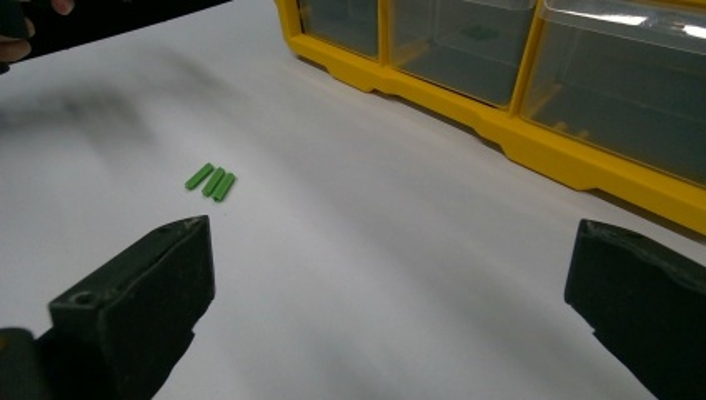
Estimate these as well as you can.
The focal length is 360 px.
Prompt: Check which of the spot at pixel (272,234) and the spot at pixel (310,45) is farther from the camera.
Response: spot at pixel (310,45)

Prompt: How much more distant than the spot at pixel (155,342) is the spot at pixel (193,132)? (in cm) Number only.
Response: 24.5

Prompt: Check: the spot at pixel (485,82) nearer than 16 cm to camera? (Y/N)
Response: N

